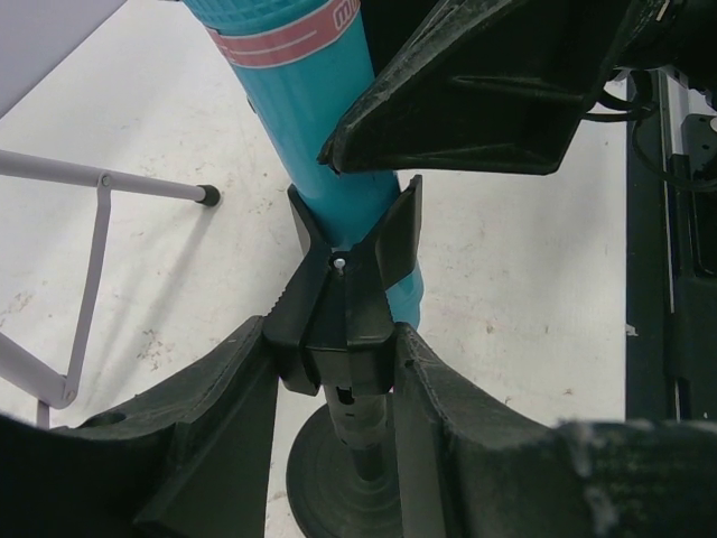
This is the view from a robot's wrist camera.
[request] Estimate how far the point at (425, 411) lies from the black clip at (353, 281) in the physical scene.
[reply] 6.4 centimeters
